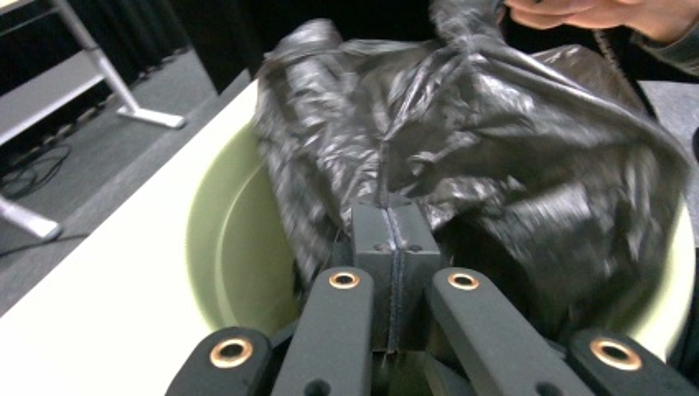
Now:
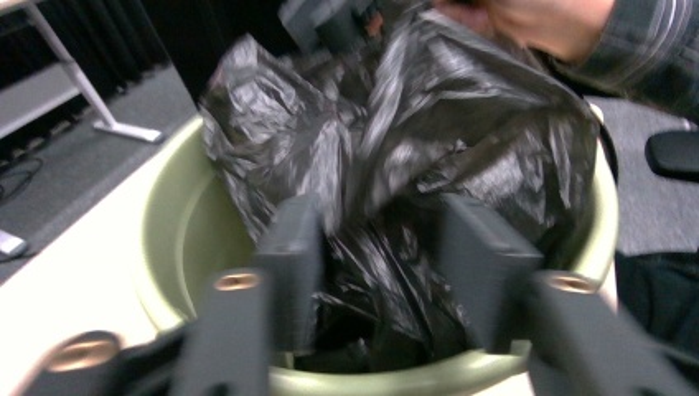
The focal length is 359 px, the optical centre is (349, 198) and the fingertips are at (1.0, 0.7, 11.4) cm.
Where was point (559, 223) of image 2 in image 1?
[623, 273]
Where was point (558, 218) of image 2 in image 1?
[623, 267]
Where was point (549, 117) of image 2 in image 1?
[628, 150]
